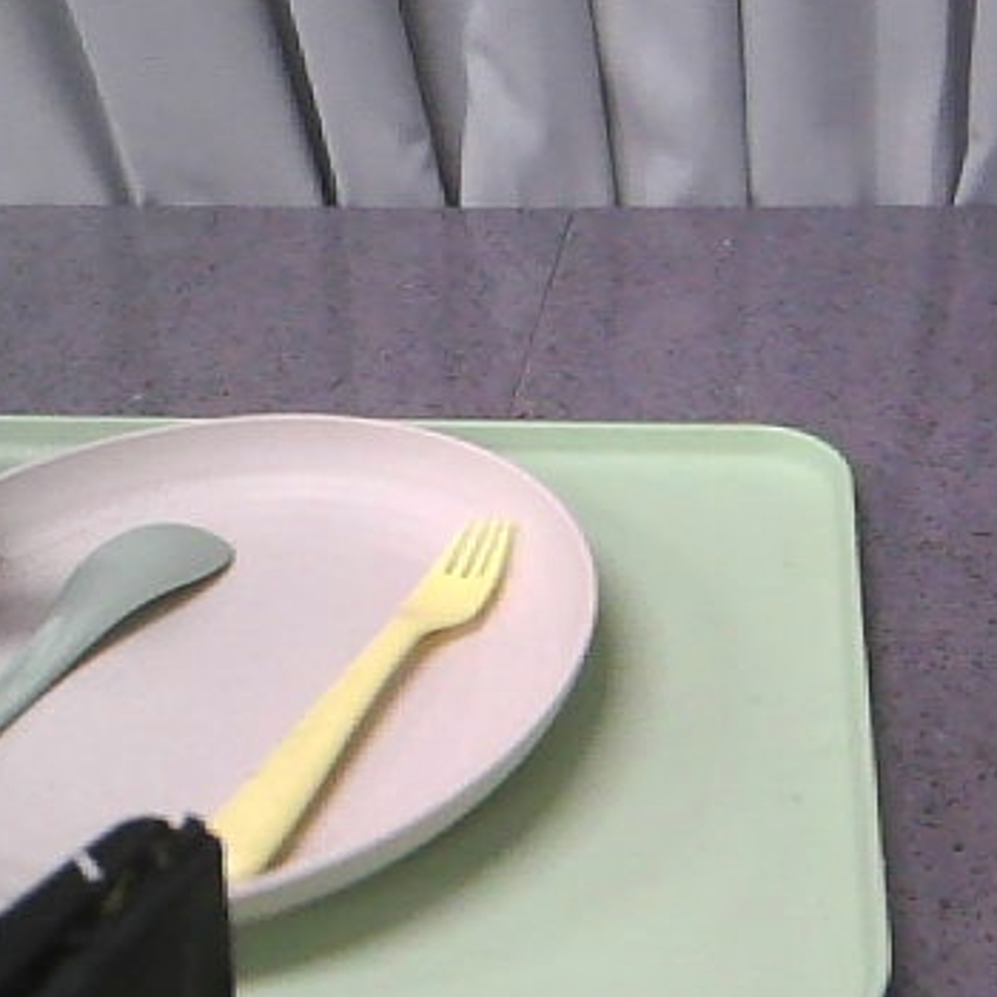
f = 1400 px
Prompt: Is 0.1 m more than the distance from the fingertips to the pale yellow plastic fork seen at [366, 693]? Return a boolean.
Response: False

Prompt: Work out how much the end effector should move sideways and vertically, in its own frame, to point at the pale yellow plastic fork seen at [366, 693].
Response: Left by 0.084 m, then down by 0.119 m

